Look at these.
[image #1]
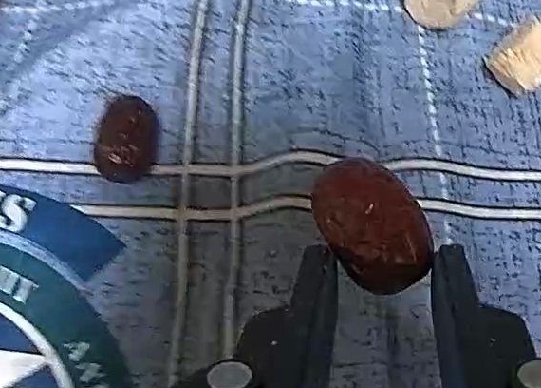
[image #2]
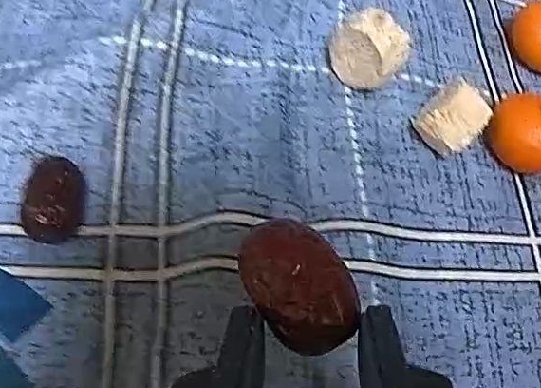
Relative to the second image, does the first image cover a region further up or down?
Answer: down
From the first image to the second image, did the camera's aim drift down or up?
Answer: up
